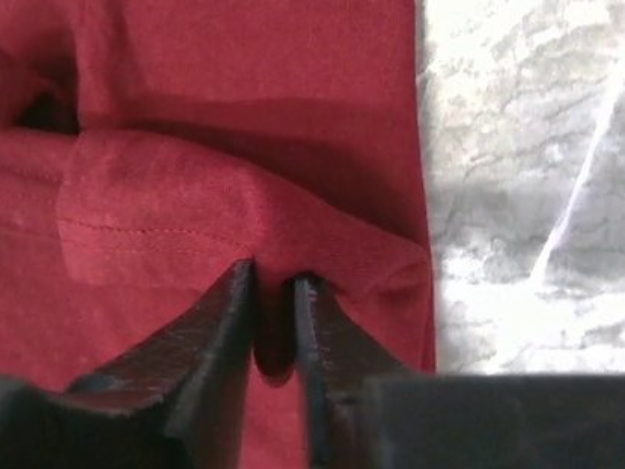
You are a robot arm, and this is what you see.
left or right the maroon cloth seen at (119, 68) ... Left
